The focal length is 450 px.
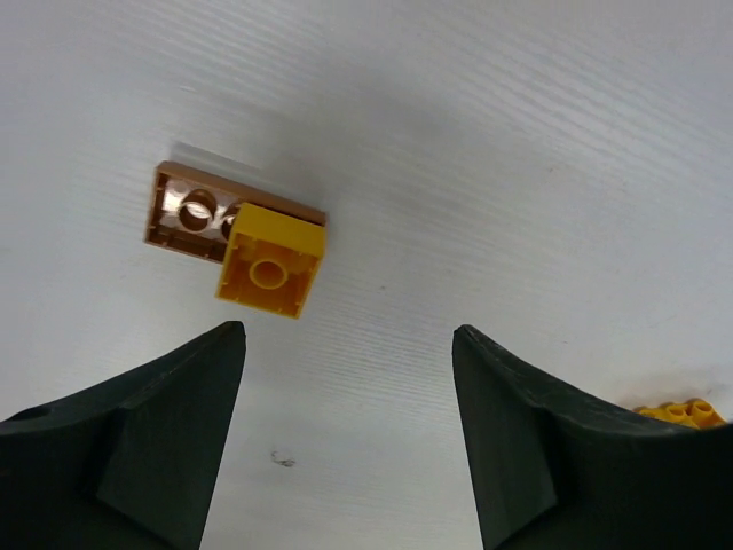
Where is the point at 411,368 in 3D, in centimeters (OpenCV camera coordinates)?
(2.6, 4.4, 23.0)

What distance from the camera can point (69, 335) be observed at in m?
0.20

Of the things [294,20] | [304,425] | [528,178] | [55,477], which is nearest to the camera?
[55,477]

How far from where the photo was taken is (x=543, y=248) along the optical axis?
198mm

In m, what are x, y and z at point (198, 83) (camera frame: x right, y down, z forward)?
(-0.057, -0.069, 0.154)

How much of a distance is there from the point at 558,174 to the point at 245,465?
22.5cm

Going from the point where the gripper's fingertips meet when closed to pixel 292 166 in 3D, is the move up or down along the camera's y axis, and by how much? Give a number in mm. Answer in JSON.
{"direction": "up", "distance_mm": 61}

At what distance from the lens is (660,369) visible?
243mm

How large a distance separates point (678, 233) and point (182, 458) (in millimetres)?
218

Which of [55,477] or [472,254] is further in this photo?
[472,254]

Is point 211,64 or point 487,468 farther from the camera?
point 211,64

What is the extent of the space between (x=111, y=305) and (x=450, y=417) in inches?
7.16

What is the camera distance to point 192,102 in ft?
0.52

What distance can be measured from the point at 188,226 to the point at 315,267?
0.05 meters

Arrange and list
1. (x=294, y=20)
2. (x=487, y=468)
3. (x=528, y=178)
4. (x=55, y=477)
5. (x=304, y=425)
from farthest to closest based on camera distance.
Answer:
(x=304, y=425), (x=528, y=178), (x=294, y=20), (x=487, y=468), (x=55, y=477)

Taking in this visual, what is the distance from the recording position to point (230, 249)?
0.501 feet

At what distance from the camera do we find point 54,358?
0.21 m

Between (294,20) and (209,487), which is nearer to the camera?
(209,487)

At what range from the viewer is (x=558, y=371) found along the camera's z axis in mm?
239

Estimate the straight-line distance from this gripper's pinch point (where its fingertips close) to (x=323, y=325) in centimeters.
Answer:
6.4

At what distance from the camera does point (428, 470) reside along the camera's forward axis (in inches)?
10.78

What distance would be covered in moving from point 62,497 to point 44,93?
148mm

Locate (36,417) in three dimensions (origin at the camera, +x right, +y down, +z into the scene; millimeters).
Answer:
(-53, 22, 72)

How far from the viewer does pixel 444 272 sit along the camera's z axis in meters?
0.20

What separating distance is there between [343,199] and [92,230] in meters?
0.10

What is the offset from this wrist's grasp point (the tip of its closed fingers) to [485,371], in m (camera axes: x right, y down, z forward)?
(0.035, 0.005, -0.042)

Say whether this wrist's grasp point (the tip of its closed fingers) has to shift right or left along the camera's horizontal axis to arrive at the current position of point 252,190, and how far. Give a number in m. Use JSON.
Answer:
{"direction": "left", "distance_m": 0.037}
